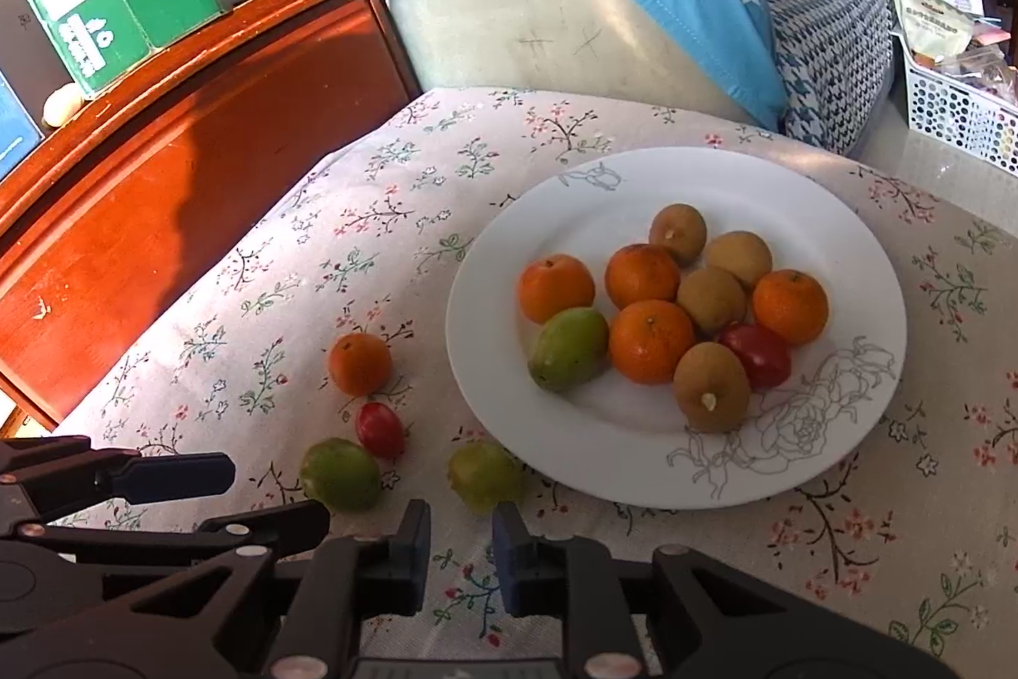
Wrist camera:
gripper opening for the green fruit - 3 cm.
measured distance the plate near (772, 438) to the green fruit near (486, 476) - 10 cm.
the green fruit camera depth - 18 cm.
